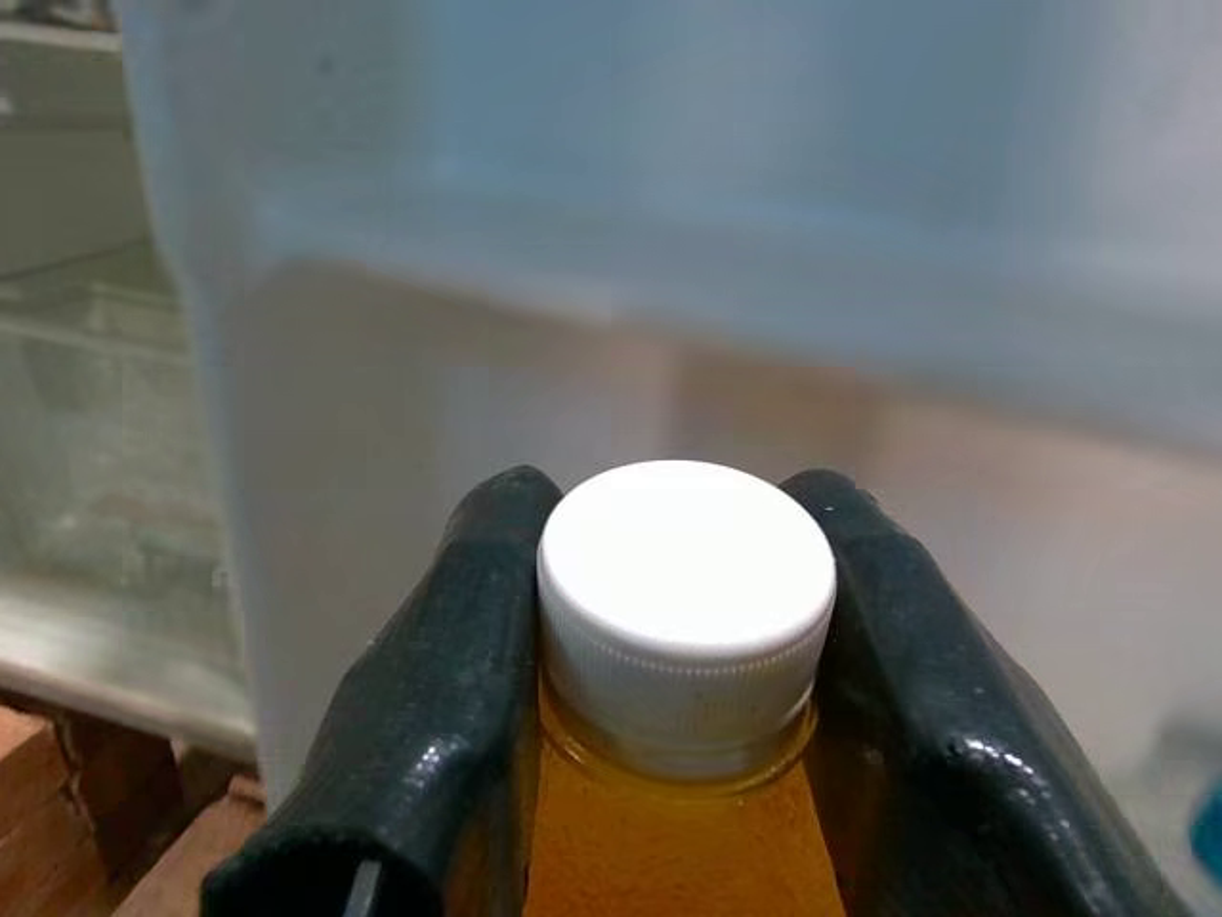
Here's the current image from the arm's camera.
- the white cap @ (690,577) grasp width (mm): 25
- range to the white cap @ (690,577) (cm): 6.9
